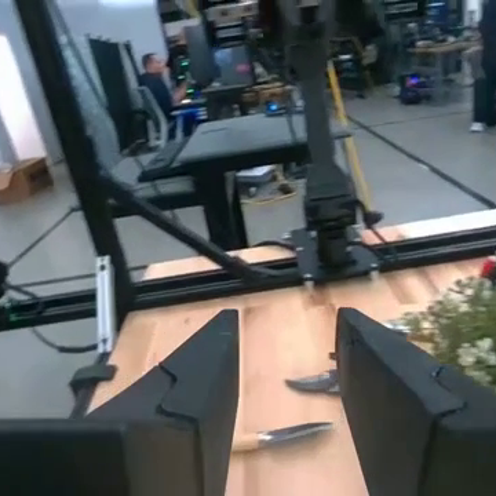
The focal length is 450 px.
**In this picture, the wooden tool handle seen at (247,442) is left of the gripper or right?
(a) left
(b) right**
(a)

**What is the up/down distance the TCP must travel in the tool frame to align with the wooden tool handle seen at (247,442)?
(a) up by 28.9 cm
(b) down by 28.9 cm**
(b)

